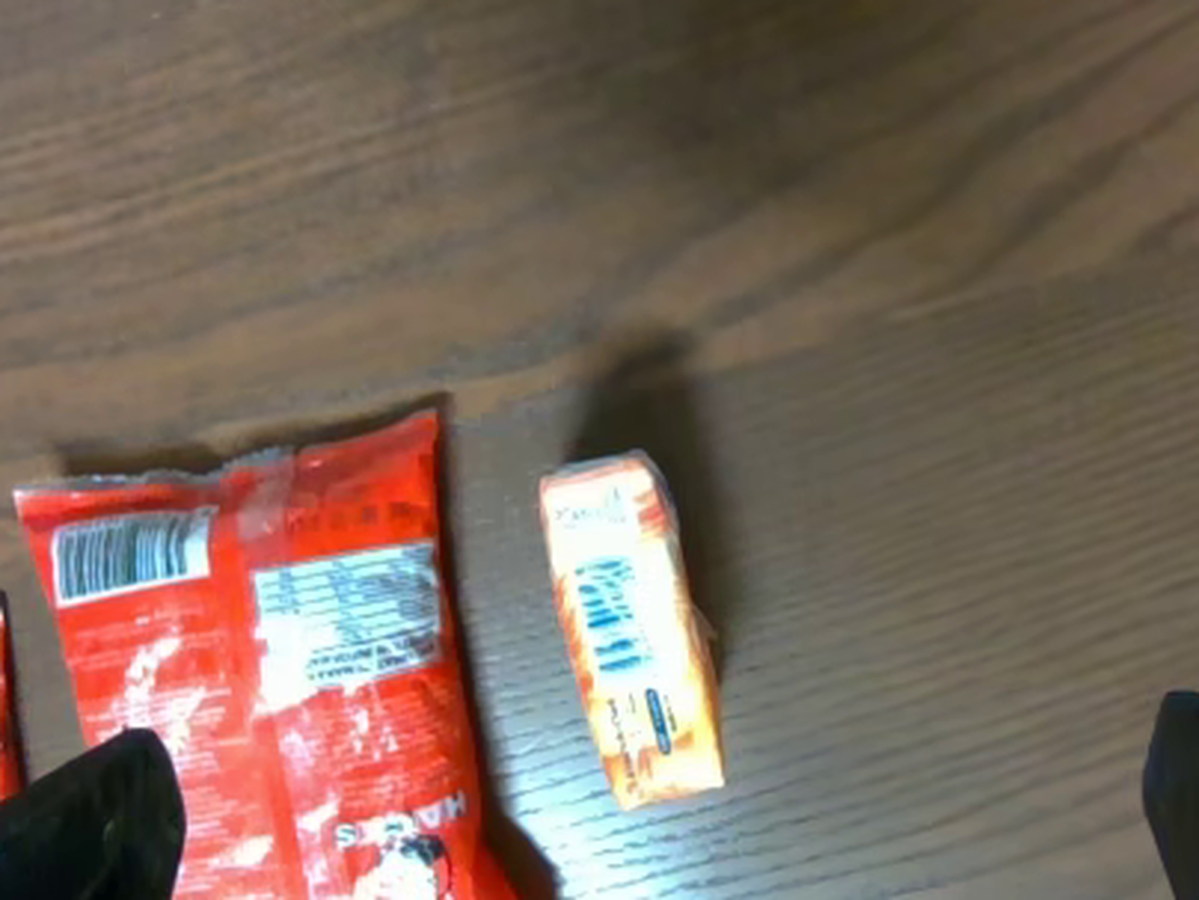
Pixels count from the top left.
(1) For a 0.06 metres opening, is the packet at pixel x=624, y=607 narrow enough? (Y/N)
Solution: Y.
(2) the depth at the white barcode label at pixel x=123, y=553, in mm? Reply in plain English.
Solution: The white barcode label at pixel x=123, y=553 has a depth from the camera of 235 millimetres.
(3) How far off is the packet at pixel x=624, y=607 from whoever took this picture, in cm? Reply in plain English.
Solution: From where the picture was taken, the packet at pixel x=624, y=607 is about 20.8 centimetres away.
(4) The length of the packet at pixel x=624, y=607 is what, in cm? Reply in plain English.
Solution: The physical length of the packet at pixel x=624, y=607 comes to roughly 7.7 centimetres.
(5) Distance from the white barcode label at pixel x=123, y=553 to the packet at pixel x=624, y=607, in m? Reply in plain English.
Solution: The segment joining the packet at pixel x=624, y=607 and the white barcode label at pixel x=123, y=553 has a length of 0.127 metres.
